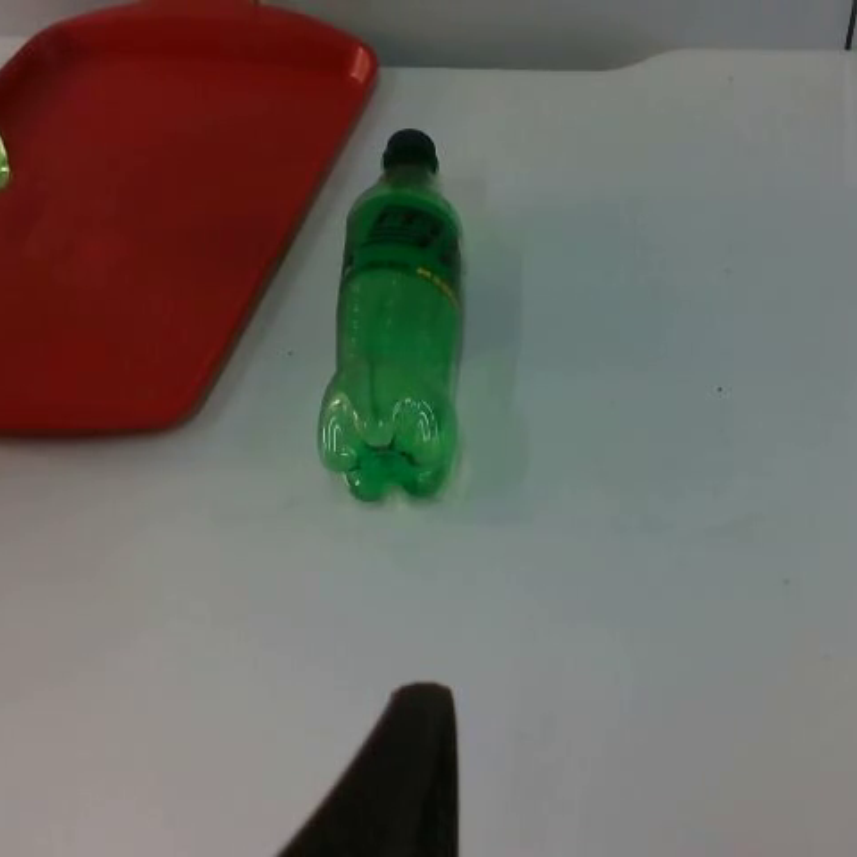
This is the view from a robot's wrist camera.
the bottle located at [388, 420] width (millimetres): 59
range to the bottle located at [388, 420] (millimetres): 460
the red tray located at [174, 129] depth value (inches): 27.7
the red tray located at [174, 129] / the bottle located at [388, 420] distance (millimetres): 351
